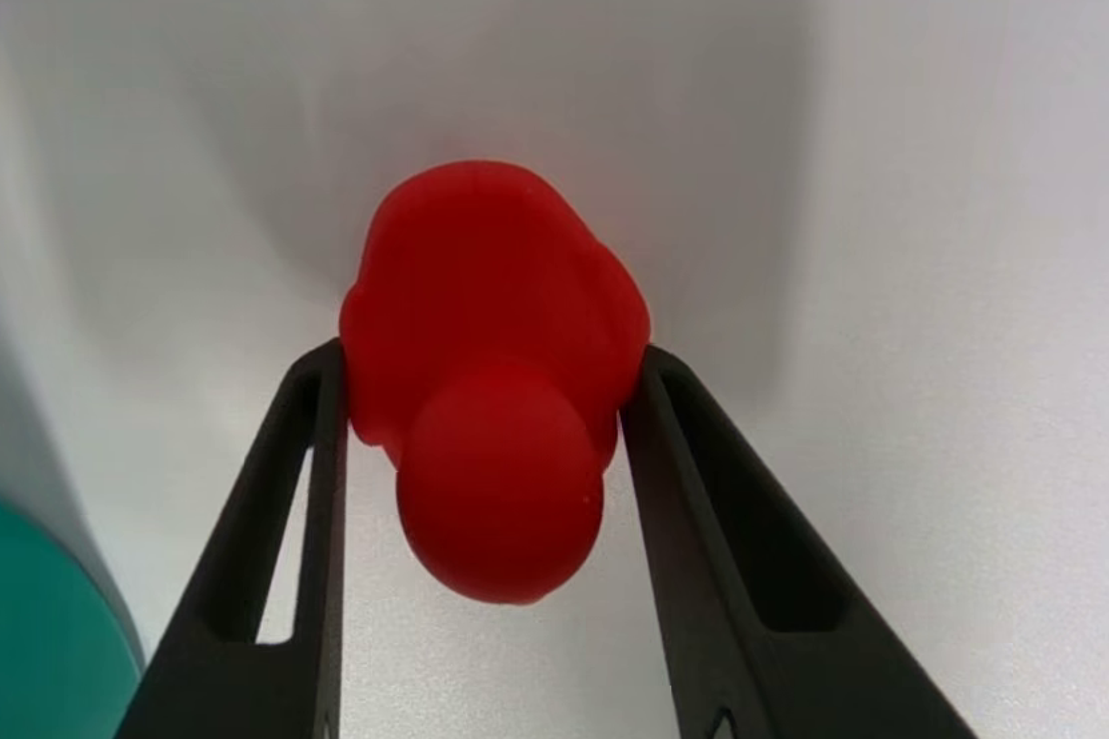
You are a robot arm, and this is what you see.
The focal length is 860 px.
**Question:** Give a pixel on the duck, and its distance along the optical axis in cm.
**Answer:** <495, 346>, 10.1 cm

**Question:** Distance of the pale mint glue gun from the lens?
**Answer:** No pale mint glue gun in view

